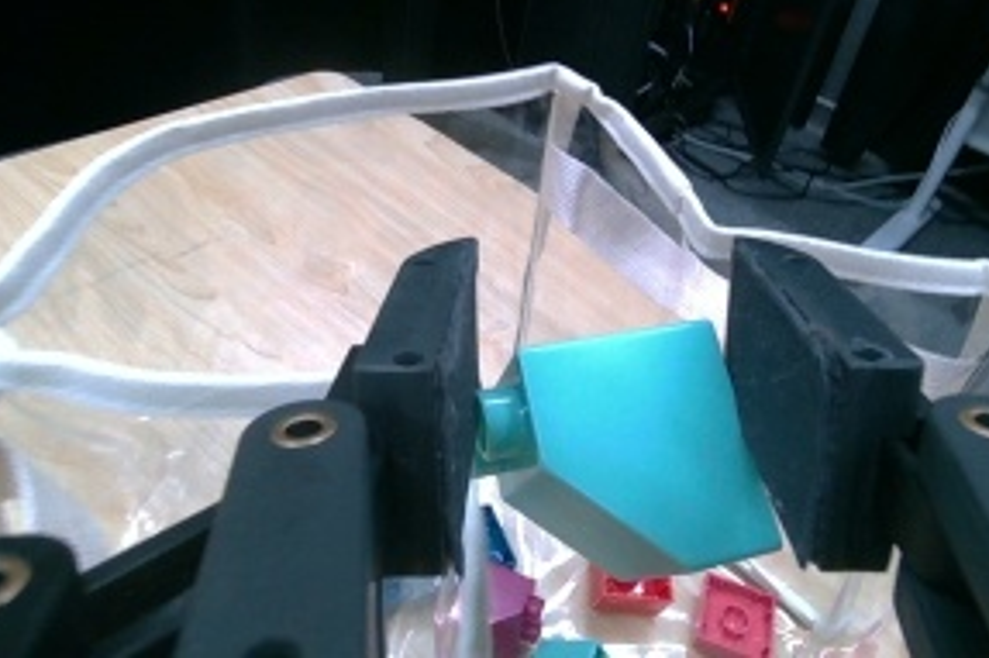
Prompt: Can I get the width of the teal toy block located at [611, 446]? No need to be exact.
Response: Probably around 3 centimeters.

